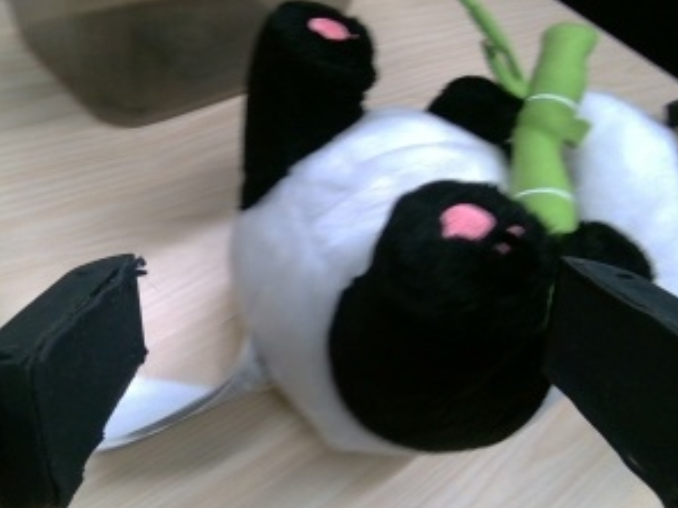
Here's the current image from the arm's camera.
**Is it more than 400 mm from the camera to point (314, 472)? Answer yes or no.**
no

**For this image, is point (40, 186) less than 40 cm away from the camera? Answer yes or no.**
yes

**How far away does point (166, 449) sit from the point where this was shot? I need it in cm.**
18.5 cm.

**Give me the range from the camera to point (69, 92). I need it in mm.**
About 288 mm.

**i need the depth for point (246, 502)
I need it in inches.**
Estimated at 7.2 in.

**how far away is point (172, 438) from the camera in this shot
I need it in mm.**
That's 189 mm.

